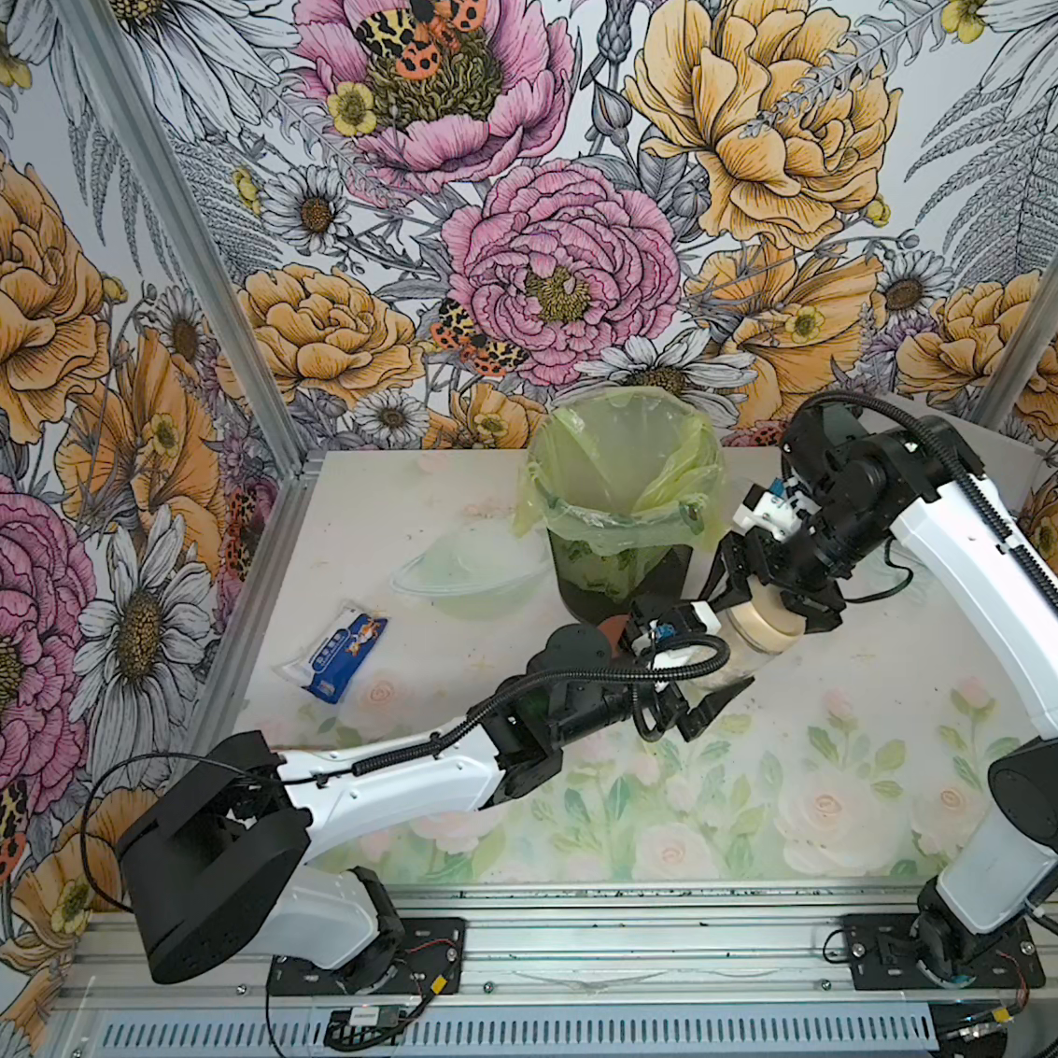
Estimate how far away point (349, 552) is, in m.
1.110
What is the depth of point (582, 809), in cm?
85.6
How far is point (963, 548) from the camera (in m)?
0.492
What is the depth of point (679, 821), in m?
0.847
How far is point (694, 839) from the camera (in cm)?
83.4
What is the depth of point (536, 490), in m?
0.832
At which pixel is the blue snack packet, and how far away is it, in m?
(331, 662), 0.948 m
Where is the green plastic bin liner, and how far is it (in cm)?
(613, 470), 93.4 cm
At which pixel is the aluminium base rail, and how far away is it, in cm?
(550, 971), 74.4 cm
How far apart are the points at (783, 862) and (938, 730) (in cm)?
27.8
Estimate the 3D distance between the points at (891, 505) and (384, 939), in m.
0.581
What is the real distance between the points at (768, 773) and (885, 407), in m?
0.526
